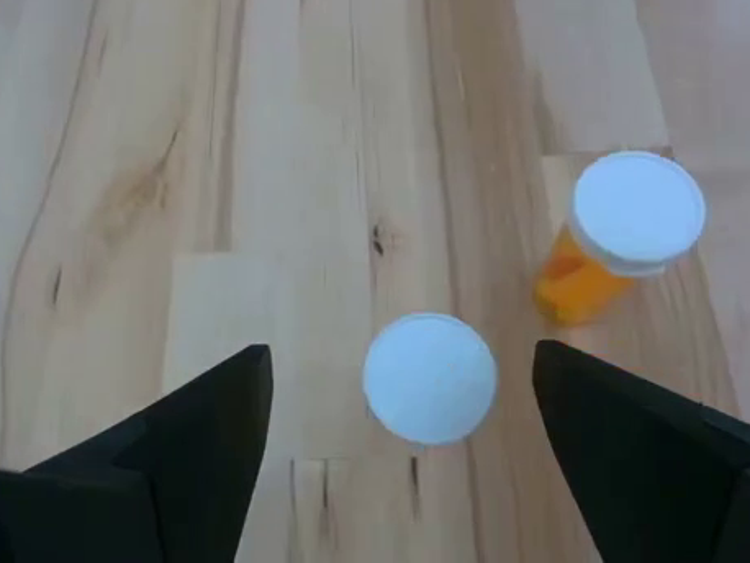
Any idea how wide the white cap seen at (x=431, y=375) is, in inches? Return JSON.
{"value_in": 1.0}

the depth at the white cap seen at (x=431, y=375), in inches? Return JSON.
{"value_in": 4.1}

